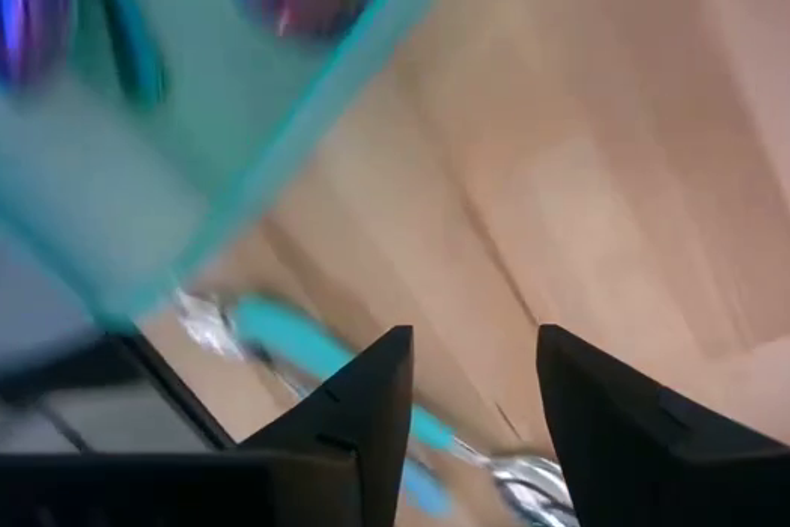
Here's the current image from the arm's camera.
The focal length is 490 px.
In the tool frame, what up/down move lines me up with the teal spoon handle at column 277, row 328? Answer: 4.6 cm down.
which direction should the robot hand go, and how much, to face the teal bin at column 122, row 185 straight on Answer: 14.8 cm left and 1.5 cm up.
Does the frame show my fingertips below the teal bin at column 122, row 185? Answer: Yes.
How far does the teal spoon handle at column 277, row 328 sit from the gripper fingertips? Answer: 13.7 cm.
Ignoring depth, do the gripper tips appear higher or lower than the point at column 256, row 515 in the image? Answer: Higher.
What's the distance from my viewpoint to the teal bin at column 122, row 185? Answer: 21.0 cm.
